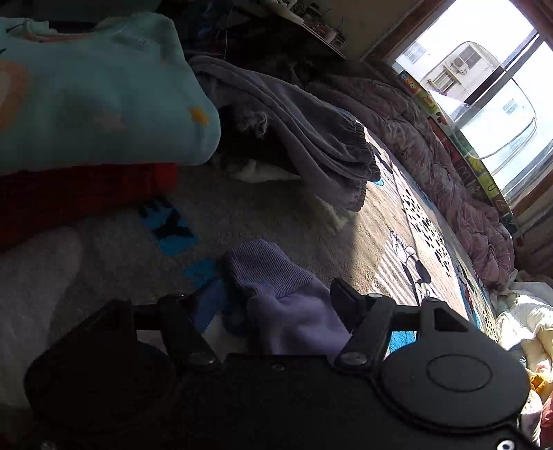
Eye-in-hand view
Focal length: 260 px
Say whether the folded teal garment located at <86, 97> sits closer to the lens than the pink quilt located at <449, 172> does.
Yes.

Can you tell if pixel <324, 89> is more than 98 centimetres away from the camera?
Yes.

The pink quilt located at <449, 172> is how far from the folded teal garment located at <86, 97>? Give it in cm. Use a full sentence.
As the crow flies, the folded teal garment located at <86, 97> to the pink quilt located at <449, 172> is 165.2 centimetres.

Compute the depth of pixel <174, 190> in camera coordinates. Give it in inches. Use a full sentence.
From the viewpoint of this photo, pixel <174, 190> is 8.0 inches away.

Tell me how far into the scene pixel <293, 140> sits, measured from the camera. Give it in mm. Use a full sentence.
The distance between the lens and pixel <293, 140> is 252 millimetres.

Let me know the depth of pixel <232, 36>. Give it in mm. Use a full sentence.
From where the picture was taken, pixel <232, 36> is about 937 millimetres away.

